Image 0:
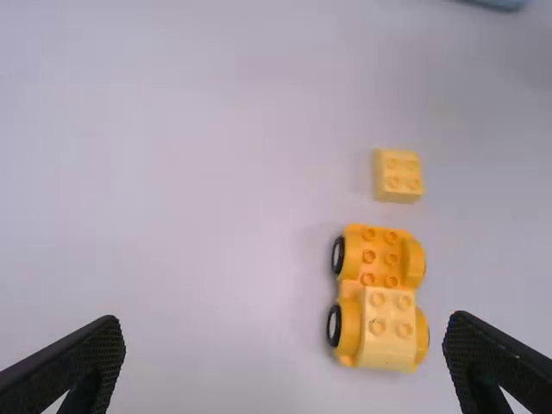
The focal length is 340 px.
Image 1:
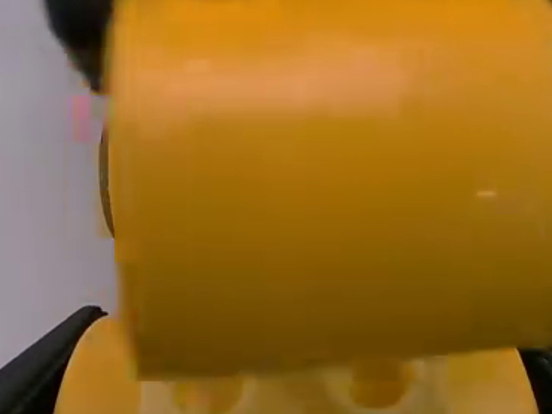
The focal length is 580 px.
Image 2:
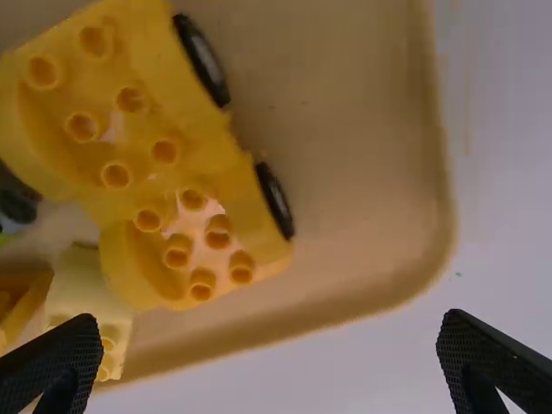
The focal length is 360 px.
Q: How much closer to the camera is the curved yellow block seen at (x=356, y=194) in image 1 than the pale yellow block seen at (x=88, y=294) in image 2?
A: 9.6cm
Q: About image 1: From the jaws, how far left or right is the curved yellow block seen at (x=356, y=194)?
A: 0.4cm to the right
